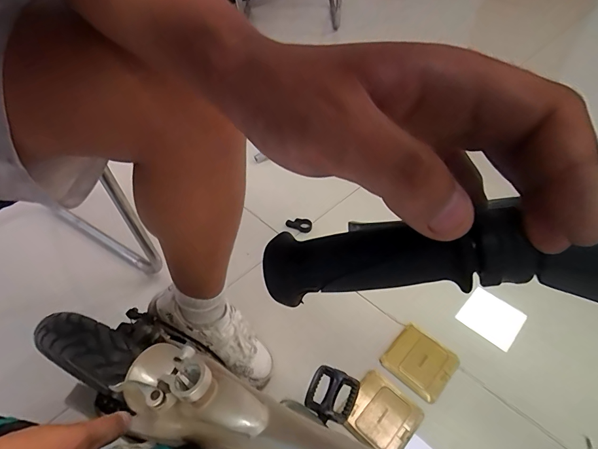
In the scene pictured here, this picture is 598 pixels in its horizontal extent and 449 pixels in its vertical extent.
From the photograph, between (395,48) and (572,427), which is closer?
(395,48)

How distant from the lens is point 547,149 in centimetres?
12.8

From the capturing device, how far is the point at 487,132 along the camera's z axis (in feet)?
0.487

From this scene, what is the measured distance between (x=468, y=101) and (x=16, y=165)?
42.5 centimetres

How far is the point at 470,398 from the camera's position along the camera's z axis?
0.710 metres

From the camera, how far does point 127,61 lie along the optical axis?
0.905 feet

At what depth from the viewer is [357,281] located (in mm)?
183

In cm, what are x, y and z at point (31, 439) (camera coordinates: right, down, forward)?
(-20.2, 16.2, 28.0)

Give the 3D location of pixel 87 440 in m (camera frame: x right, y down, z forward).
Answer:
(-0.177, 0.181, 0.311)

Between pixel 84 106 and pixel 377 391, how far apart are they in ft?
2.157

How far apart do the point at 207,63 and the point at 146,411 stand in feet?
1.318

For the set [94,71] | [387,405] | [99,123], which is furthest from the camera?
[387,405]

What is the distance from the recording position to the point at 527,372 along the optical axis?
29.19 inches

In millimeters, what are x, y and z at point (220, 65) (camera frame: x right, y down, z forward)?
(-34, -70, 162)

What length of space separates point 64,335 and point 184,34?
43.2cm

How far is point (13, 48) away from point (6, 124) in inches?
2.94

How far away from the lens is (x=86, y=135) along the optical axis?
342mm

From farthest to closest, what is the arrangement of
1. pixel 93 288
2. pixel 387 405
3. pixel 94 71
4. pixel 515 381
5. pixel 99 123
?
pixel 93 288, pixel 515 381, pixel 387 405, pixel 99 123, pixel 94 71

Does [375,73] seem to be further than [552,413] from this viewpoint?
No

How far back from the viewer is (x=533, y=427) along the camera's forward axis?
658 millimetres

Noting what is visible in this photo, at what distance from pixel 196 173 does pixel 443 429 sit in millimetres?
660

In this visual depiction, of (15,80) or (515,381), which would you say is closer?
(15,80)

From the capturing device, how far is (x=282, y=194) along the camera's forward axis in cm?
96.4
